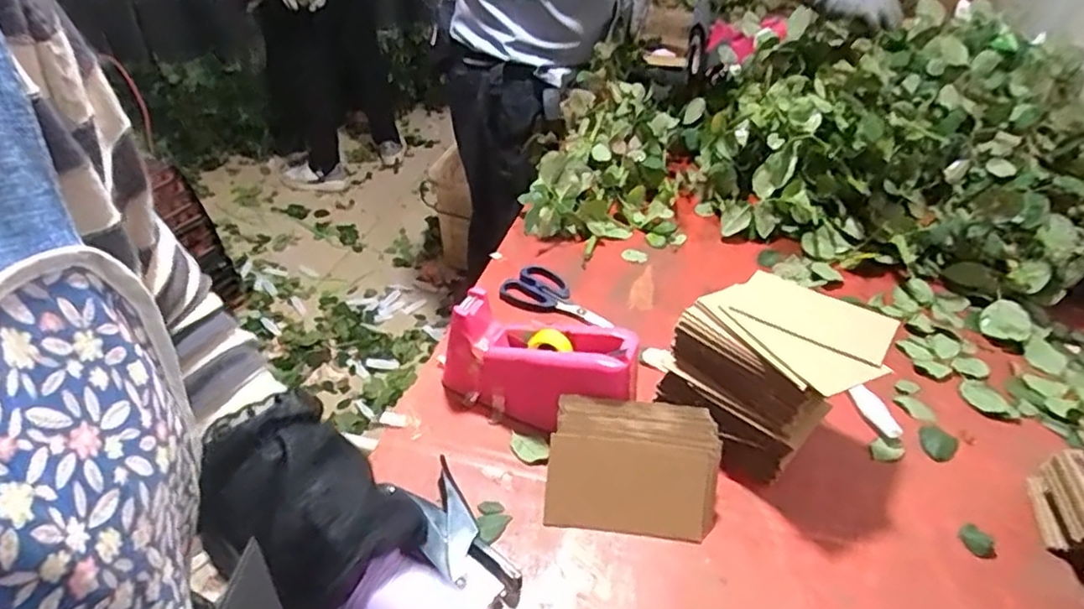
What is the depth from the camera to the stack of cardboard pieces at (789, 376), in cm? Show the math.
Opposite edges: (882, 314), (727, 469)
Physical size across the line of sight ≈ 21.3 cm
Apparent size = √((882 − 727)² + (469 − 314)²) = 219 px
Focal length ≈ 650 px
Distance = focal length × physical size / apparent size = 650 × 21.3 / 219 = 63.2 cm
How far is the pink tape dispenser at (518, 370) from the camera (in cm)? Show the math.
Opposite edges: (447, 339), (636, 394)
Physical size across the line of sight ≈ 19.7 cm
Apparent size = √((636 − 447)² + (394 − 339)²) = 197 px
Distance = focal length × physical size / apparent size = 650 × 19.7 / 197 = 65.0 cm
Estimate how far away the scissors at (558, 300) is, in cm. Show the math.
Opposite edges: (499, 294), (613, 324)
Physical size across the line of sight ≈ 14.8 cm
Apparent size = √((613 − 499)² + (324 − 294)²) = 118 px
Distance = focal length × physical size / apparent size = 650 × 14.8 / 118 = 81.5 cm
